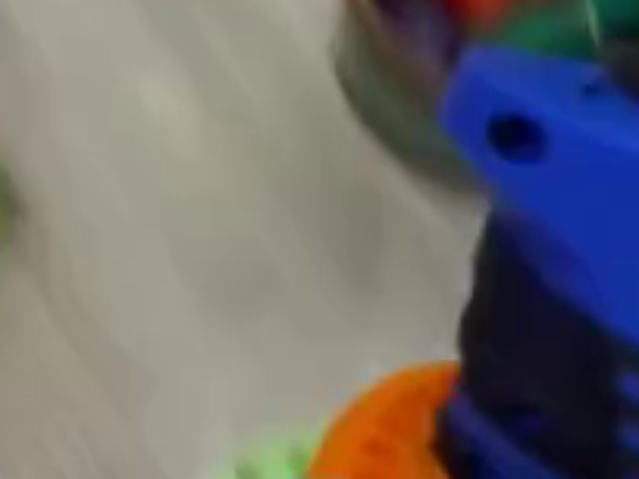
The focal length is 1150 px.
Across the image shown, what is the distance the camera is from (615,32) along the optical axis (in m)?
0.419

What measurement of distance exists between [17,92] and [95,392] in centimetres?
12.4

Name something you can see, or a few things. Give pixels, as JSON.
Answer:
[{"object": "blue screwdriver", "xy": [609, 298]}]

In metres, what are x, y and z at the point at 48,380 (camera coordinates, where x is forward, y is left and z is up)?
(0.448, 0.096, -0.053)

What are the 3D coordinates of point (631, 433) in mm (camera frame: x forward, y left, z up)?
(153, -43, -27)

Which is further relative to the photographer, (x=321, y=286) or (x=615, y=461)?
(x=321, y=286)

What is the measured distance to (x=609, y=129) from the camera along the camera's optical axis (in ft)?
0.486

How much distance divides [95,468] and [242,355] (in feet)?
0.219

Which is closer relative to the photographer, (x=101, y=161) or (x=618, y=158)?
(x=618, y=158)

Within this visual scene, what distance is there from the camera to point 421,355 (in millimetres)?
466

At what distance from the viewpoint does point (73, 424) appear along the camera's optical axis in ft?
1.454

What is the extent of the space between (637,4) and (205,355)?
21.1 centimetres

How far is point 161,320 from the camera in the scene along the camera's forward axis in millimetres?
460

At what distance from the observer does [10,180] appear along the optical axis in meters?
0.473

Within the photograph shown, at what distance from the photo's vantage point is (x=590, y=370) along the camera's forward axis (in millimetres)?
154

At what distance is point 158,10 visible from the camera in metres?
0.507

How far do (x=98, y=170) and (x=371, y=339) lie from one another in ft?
0.405

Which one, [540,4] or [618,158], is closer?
[618,158]
